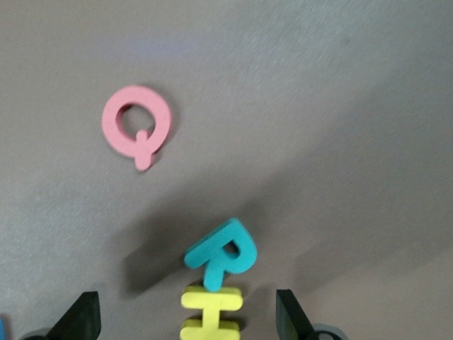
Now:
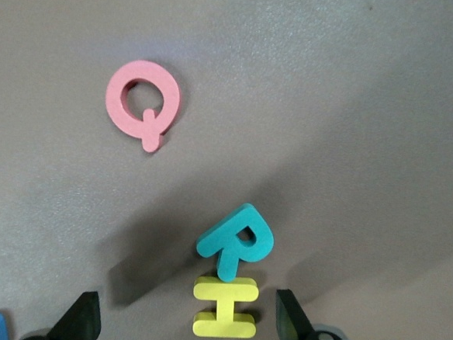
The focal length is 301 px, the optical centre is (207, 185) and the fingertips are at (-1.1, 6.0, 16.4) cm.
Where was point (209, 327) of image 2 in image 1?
[196, 333]
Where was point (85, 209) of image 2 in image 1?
[81, 221]
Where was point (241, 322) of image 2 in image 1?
[226, 329]
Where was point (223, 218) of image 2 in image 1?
[209, 232]
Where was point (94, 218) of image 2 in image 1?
[89, 230]
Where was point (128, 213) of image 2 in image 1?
[121, 225]
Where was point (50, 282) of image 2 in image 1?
[47, 289]
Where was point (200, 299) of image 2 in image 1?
[187, 307]
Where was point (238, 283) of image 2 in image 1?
[223, 293]
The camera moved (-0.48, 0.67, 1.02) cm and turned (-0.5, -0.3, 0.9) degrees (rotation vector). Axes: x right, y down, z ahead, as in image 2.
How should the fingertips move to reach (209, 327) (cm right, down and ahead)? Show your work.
In image 1: (196, 333)
Lens distortion: small
Without the rotation = (196, 333) rotated by (0.5, 0.3, -0.9) degrees = (200, 330)
Disparity in x = 200 - 209 = -9 px, too small to triangulate
Depth ≈ 15.0 cm
Right of the camera = (x - centre x) × depth / focal length = (209 - 207) × 15.0 / 301 = 0.1 cm
Down from the camera = (y - centre y) × depth / focal length = (327 - 185) × 15.0 / 301 = 7.1 cm
From the fingertips = (right, down, depth) - fingertips = (0.1, 7.1, 15.0) - (-1.1, 6.0, 16.4) = (1.2, 1.1, -1.4) cm
Between the fingers? yes
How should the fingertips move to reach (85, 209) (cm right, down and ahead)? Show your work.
In image 1: (81, 221)
Lens distortion: small
Without the rotation = (81, 221) rotated by (0.5, 0.3, -0.9) degrees = (84, 220)
Disparity in y = 220 - 209 = 11 px
Pixels from centre = 220 - 185 = 35 px
Depth = (focal length × move down - pixels from centre × move ahead) / disparity = (301 × 0.67 - 35 × 1.02) / 11 = (201.67 - 35.7) / 11 = 165.97 / 11 = 15.1 cm
Right of the camera = (x - centre x) × depth / focal length = (85 - 207) × 15.1 / 301 = -6.1 cm
Down from the camera = (y - centre y) × depth / focal length = (209 - 185) × 15.1 / 301 = 1.2 cm
From the fingertips = (right, down, depth) - fingertips = (-6.1, 1.2, 15.1) - (-1.1, 6.0, 16.4) = (-5.0, -4.8, -1.3) cm
Between the fingers? no
